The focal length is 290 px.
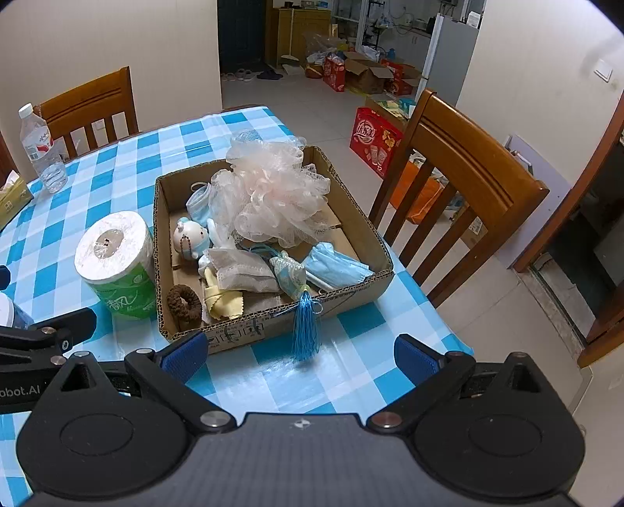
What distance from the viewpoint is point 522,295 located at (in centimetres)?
130.6

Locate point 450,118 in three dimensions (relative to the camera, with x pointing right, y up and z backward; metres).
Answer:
(0.336, 0.343, -0.538)

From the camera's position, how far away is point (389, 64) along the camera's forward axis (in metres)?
2.692

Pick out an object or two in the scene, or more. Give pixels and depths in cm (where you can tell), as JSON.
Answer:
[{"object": "bright blue tassel", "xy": [306, 327], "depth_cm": 27.9}, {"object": "shallow cardboard box", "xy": [272, 332], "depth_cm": 31.1}, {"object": "pale yellow cloth", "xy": [224, 304], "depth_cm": 29.7}, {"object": "pale peach mesh bath pouf", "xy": [272, 194]}, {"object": "dark brown scrunchie", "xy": [183, 302]}, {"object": "light blue face mask", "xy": [335, 268], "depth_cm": 33.4}]

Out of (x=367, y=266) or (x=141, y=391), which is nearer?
(x=141, y=391)

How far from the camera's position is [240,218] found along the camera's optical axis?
12.51 inches

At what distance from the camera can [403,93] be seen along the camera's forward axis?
2.818 metres

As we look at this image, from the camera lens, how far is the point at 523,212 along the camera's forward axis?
41.6 cm

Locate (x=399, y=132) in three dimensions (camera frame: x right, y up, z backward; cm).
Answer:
(57.3, 81.0, -152.6)

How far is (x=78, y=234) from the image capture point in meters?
0.398

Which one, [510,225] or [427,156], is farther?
[427,156]

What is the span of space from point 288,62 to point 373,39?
1.363 m

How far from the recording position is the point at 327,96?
2.549 meters

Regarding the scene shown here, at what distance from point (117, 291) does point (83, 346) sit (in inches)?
4.82

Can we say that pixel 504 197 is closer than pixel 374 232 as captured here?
No

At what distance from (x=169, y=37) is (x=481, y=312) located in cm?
250.9

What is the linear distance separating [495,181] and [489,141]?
0.285 ft

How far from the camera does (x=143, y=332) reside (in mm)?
317
